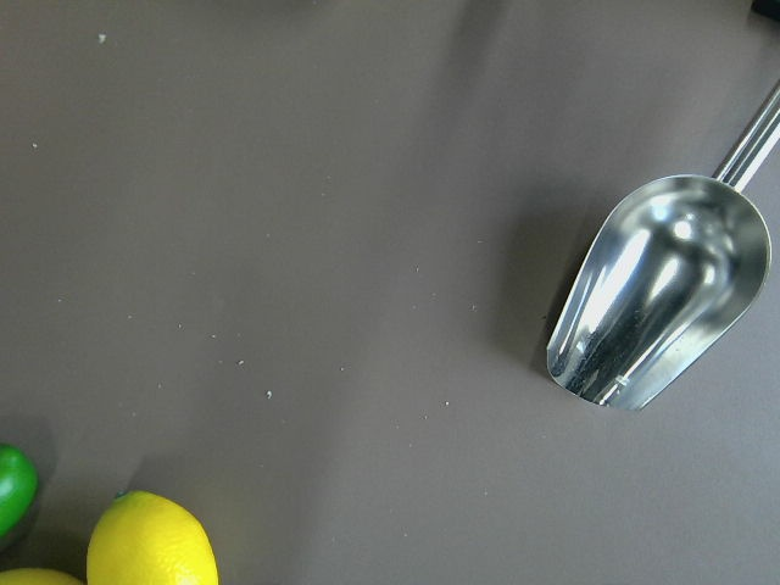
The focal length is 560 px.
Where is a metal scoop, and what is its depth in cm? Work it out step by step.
Location: (675, 267)
Opposite edges: (630, 193), (745, 309)
Size in pixels = √((745 - 630)² + (309 - 193)²) = 163 px
Real size ≈ 9.6 cm
Depth = focal length × real size / size in pixels = 560 × 9.6 / 163 = 33.0 cm
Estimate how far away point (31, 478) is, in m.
0.340
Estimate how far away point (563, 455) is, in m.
0.362
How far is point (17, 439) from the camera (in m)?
0.362
